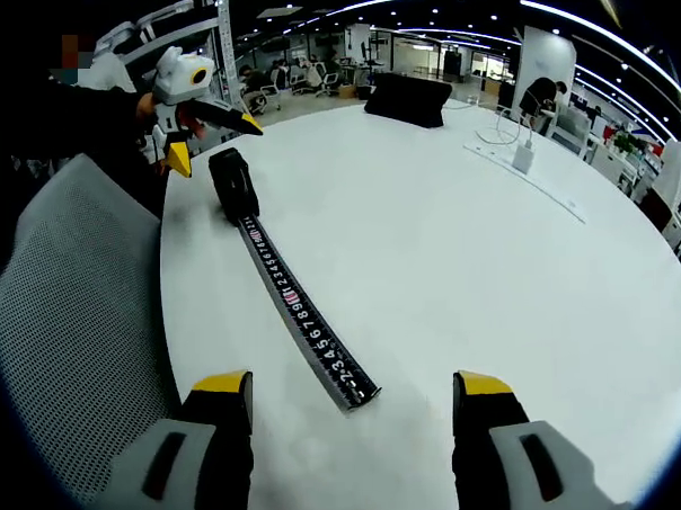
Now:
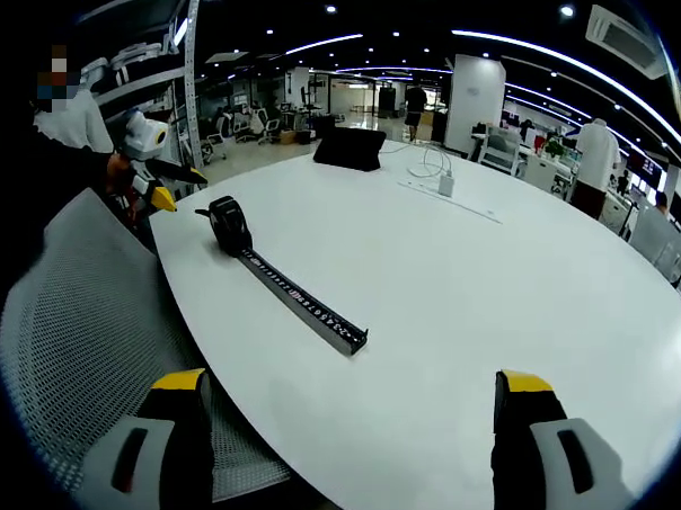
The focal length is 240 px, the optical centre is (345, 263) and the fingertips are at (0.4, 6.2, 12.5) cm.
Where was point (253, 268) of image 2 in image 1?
[251, 243]
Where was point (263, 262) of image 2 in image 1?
[265, 236]
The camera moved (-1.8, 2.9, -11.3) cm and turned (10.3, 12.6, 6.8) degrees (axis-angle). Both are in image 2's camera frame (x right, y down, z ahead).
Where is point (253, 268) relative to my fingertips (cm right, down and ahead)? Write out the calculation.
In image 1: (251, 243)
Lens distortion: small
With the camera's turn undone = (251, 243) rotated by (-10.3, -12.6, -6.8) degrees = (183, 303)
Disparity in x = 183 - 253 = -70 px
Pixels from centre = 183 - 345 = -162 px
Depth = (focal length * move right - pixels from centre * move ahead) / disparity = (240 * (-1.8) - (-162) * (-11.3)) / (-70) = (-432 - 1830.6) / (-70) = -2262.6 / (-70) = 32.3 cm
Right of the camera: about -13.1 cm
Down from the camera: about 0.7 cm
Offset = (right, down, depth) - fingertips = (-13.1, 0.7, 32.3) - (0.4, 6.2, 12.5) = (-13.5, -5.5, 19.8) cm
Is that point where the fingertips would close? no
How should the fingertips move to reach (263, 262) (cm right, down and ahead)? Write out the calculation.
In image 1: (265, 236)
Lens distortion: small
With the camera's turn undone = (265, 236) rotated by (-10.3, -12.6, -6.8) degrees = (200, 293)
Disparity in x = 200 - 263 = -63 px
Pixels from centre = 200 - 345 = -145 px
Depth = (focal length * move right - pixels from centre * move ahead) / disparity = (240 * (-1.8) - (-145) * (-11.3)) / (-63) = (-432 - 1638.5) / (-63) = -2070.5 / (-63) = 32.9 cm
Right of the camera: about -11.8 cm
Down from the camera: about -0.1 cm
Offset = (right, down, depth) - fingertips = (-11.8, -0.1, 32.9) - (0.4, 6.2, 12.5) = (-12.2, -6.3, 20.4) cm
Is that point where the fingertips would close? no
